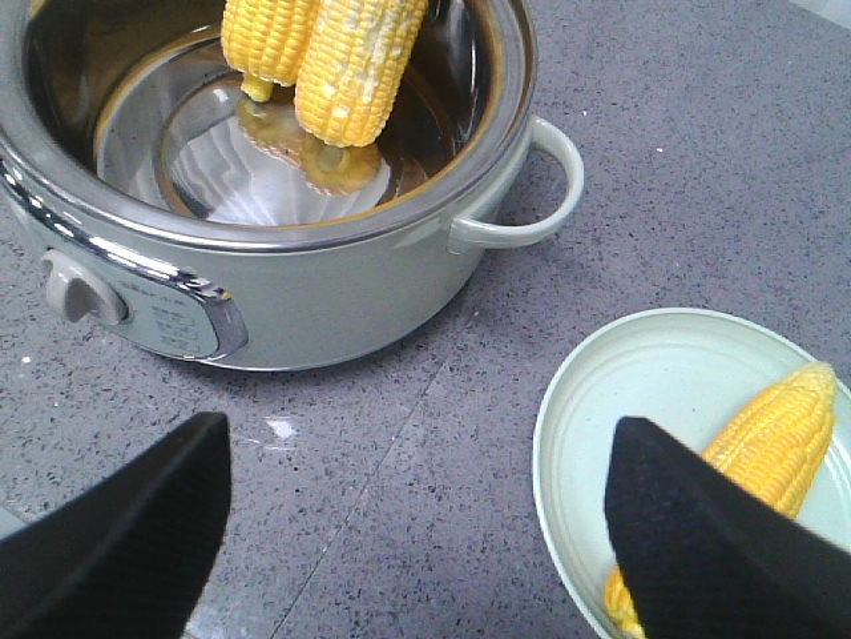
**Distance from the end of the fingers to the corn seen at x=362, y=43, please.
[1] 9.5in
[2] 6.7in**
1

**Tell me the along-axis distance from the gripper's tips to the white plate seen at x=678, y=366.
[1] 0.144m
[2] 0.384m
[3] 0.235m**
3

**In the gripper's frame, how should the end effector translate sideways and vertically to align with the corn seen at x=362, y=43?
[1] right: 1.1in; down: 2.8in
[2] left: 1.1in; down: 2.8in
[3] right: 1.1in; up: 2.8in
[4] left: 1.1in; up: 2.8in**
4

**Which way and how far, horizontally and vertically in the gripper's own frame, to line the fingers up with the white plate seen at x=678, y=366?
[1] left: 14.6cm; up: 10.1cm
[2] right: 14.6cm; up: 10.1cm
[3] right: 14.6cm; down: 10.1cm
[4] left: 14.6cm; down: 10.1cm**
3

